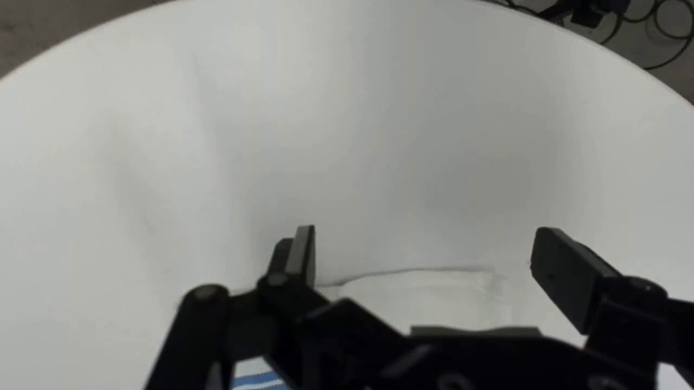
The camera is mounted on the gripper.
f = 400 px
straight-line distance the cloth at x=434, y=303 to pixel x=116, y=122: 28 cm
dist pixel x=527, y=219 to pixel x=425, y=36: 16 cm
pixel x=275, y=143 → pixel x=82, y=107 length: 14 cm
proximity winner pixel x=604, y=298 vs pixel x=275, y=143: pixel x=604, y=298
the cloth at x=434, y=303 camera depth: 33 cm
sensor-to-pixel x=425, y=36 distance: 28 cm
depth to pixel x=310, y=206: 31 cm
